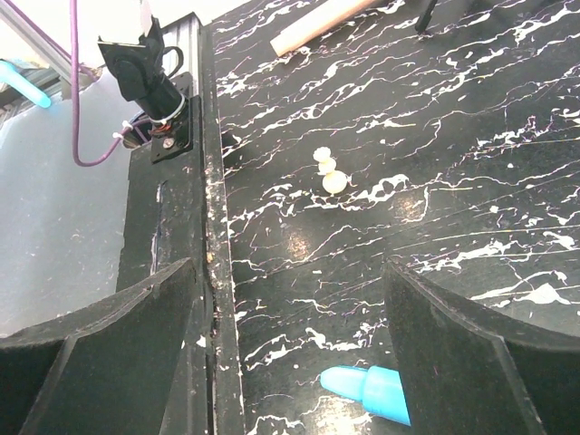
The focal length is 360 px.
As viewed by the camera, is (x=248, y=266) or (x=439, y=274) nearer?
(x=439, y=274)

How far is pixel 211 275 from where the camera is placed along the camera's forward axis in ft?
1.286

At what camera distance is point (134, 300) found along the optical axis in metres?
0.097

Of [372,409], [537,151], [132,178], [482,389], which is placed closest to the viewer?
[482,389]

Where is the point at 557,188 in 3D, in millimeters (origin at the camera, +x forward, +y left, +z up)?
(296, -225, 28)

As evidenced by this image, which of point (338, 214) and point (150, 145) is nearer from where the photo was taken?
point (338, 214)

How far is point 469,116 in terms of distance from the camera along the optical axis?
0.365 metres

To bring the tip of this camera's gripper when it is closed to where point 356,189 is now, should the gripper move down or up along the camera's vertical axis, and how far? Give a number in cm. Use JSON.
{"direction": "up", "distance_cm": 5.2}

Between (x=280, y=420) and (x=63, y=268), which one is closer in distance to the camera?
(x=280, y=420)

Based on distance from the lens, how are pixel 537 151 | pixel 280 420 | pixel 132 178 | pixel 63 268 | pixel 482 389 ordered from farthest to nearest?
pixel 132 178
pixel 63 268
pixel 537 151
pixel 280 420
pixel 482 389

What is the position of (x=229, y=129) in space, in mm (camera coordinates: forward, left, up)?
(503, 86, 130)

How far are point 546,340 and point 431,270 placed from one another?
0.244 metres

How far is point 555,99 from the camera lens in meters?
0.338

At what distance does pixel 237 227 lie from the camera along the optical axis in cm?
40.5

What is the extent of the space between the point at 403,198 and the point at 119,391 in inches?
12.16

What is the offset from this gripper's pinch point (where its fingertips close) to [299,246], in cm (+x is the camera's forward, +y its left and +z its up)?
(21.3, -1.1, -0.6)

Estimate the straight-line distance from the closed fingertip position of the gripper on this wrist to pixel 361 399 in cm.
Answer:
15.5

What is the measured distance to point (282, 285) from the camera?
1.137ft

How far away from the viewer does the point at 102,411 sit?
0.077m

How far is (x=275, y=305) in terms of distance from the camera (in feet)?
1.108

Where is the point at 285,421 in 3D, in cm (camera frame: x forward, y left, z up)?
(28.3, 0.4, -16.1)

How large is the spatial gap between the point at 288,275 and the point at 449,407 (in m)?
0.266

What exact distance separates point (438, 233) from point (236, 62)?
1.464 feet

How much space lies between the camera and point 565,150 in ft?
1.017

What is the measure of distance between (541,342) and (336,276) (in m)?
0.266

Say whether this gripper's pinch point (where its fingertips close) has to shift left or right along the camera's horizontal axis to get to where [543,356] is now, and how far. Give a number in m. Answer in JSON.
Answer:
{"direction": "right", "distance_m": 0.041}

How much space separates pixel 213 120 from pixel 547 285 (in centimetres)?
45.7
